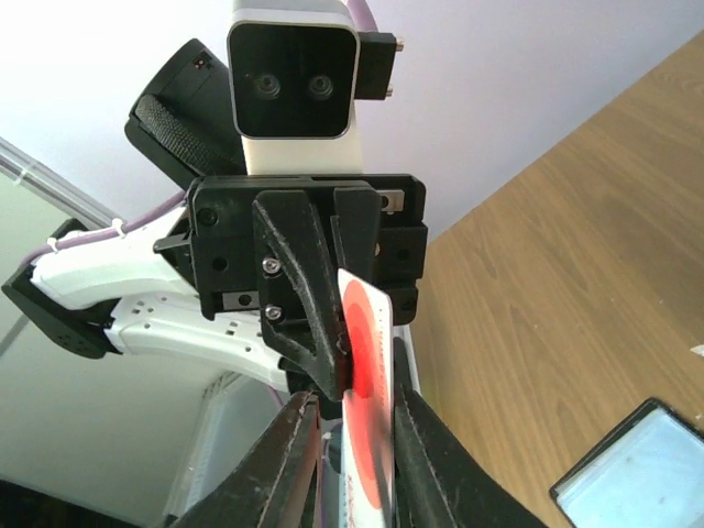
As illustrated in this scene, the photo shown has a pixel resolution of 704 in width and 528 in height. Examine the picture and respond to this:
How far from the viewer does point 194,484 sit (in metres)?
0.76

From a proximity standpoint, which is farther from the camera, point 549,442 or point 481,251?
point 481,251

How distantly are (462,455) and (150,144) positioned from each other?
9.58 inches

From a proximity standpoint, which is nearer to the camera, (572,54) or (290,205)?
(290,205)

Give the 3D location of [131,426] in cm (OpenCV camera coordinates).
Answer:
(-52.7, 38.1, 101.2)

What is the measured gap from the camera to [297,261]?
13.7 centimetres

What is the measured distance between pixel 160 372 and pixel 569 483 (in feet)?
2.73

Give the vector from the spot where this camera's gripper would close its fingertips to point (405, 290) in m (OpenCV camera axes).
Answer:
(0.023, -0.021, 0.103)

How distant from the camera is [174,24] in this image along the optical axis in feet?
1.75

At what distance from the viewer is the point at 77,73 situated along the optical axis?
569 mm

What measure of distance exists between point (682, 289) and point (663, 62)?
336mm

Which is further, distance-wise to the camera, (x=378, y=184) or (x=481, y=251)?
(x=481, y=251)

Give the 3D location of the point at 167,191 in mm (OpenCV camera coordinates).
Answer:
(-288, -114, 665)

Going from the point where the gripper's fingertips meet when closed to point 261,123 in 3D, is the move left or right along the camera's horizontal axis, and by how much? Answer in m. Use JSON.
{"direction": "left", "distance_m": 0.035}

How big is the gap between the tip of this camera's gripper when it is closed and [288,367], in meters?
0.33

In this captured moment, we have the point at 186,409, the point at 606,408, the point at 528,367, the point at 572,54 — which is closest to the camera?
the point at 606,408

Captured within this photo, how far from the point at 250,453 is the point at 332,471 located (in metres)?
0.49

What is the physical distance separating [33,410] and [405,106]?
1.05 m

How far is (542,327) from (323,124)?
13.24 inches

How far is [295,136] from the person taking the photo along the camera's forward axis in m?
0.17

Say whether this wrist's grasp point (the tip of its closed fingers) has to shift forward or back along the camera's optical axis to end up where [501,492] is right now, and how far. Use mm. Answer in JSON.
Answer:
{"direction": "back", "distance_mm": 40}

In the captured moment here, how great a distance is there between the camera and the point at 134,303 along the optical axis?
433 mm

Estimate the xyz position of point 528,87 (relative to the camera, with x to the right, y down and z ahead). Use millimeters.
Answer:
(233, -237, 569)

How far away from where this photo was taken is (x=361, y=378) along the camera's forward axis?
0.11 m

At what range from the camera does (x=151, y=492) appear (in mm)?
1177

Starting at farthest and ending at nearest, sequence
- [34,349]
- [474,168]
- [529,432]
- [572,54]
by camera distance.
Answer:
1. [34,349]
2. [474,168]
3. [572,54]
4. [529,432]

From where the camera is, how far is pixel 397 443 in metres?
0.09
